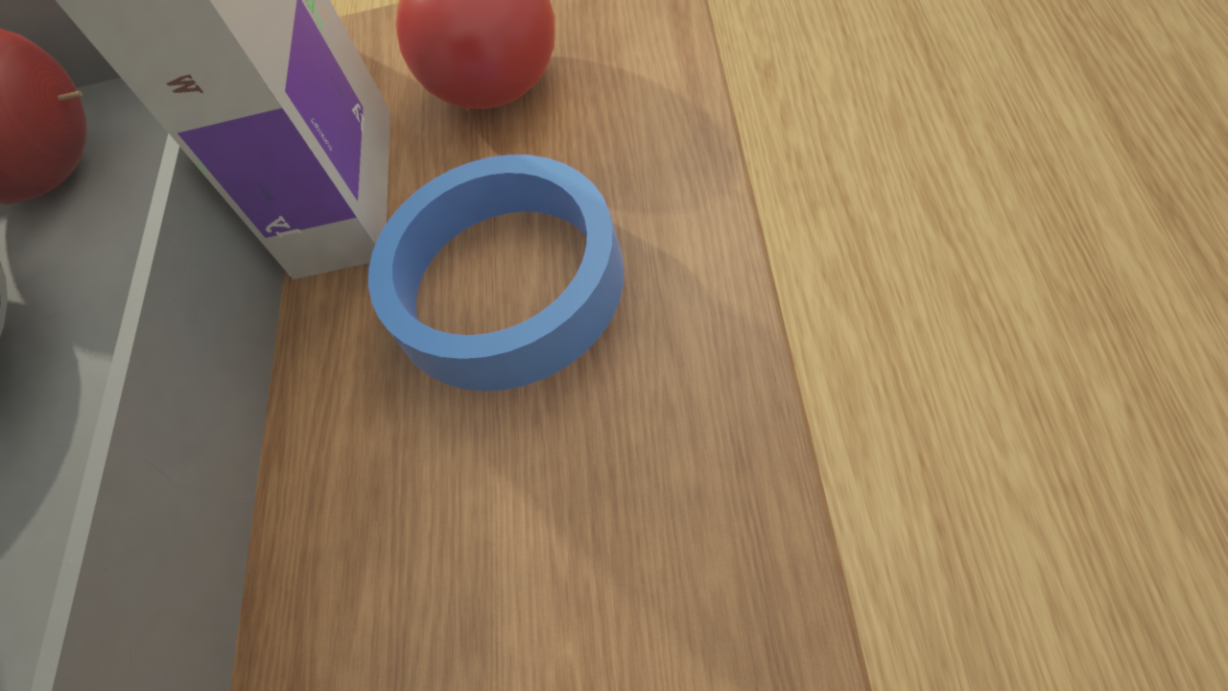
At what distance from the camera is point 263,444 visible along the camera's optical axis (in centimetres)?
33.0

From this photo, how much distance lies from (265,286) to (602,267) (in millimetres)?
145

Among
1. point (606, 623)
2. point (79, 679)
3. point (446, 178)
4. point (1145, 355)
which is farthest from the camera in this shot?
point (1145, 355)

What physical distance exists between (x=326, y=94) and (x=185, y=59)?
67mm

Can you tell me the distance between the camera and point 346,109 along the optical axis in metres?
0.357

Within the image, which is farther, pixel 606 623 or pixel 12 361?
pixel 12 361

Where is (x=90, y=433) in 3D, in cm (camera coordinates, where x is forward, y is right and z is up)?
(34.5, -20.7, -3.5)

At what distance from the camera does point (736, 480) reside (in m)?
0.287

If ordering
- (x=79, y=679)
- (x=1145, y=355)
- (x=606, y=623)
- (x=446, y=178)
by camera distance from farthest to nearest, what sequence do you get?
(x=1145, y=355), (x=446, y=178), (x=606, y=623), (x=79, y=679)

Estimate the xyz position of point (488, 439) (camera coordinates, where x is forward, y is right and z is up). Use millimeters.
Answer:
(313, -45, -34)

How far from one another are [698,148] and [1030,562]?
68.6cm

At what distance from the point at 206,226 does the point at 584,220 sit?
139 millimetres

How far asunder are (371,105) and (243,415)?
0.500 feet

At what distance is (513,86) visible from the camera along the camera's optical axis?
14.82 inches

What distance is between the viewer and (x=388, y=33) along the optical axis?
0.450 metres

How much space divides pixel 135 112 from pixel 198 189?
17.2cm

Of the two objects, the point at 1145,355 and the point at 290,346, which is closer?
the point at 290,346

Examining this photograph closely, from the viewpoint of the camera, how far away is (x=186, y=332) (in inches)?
11.65

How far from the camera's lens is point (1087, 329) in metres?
0.976

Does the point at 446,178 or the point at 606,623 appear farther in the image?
the point at 446,178

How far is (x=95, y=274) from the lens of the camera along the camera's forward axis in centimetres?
39.2

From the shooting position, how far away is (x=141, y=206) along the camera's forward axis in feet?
1.347

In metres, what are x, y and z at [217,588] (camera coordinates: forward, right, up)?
(0.286, -0.130, -0.080)
